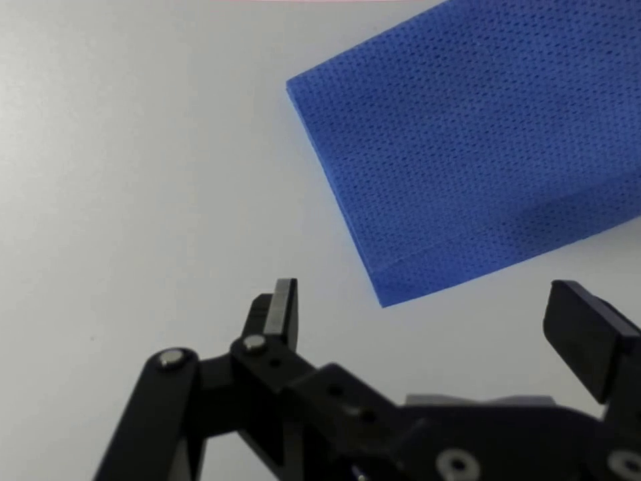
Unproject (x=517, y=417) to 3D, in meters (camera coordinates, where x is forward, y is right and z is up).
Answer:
(0.095, 0.039, -0.035)

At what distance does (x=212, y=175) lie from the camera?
9.91 inches

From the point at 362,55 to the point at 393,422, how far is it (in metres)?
0.180

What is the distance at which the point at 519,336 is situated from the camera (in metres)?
0.281

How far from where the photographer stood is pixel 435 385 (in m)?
0.294

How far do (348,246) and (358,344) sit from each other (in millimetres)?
62

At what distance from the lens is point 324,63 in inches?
8.85

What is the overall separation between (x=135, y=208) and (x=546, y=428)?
223 millimetres

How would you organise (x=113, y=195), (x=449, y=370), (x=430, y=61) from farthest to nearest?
(x=449, y=370) > (x=113, y=195) > (x=430, y=61)

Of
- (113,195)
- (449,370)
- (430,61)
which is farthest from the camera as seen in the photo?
(449,370)

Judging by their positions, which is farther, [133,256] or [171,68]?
[133,256]

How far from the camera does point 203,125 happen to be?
24.3cm

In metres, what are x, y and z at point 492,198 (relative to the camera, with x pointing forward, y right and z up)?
(0.245, 0.087, 0.021)

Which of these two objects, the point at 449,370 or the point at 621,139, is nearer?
the point at 621,139

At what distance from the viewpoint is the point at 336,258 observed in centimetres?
26.7

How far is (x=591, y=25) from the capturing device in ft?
0.713

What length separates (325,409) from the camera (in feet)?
0.282

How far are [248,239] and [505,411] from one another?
0.609 feet

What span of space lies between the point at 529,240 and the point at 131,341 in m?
0.229

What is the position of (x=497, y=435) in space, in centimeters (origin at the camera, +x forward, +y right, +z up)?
(9.0, 3.3, -3.6)

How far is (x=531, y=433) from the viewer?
9.1 cm

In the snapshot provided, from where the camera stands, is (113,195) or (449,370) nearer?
(113,195)

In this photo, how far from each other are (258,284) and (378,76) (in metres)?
0.127
